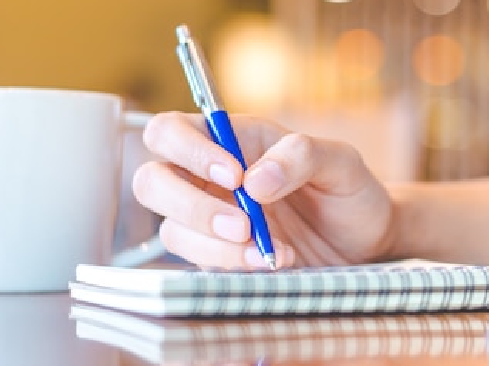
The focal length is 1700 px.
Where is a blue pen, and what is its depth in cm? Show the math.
Location: (222, 133)
Endpoints: (179, 28), (275, 266)
Size in pixels = sqrt((275 - 179)**2 + (266 - 28)**2) = 257 px
Actual size ~ 11.9 cm
Depth = focal length * actual size / size in pixels = 1700 * 11.9 / 257 = 78.7 cm
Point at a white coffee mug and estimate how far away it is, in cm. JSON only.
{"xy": [16, 186], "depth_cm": 78.7}
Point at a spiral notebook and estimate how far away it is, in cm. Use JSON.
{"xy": [306, 288], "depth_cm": 65.9}
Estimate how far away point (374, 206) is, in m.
0.843
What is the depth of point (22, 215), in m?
0.790
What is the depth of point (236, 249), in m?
0.767
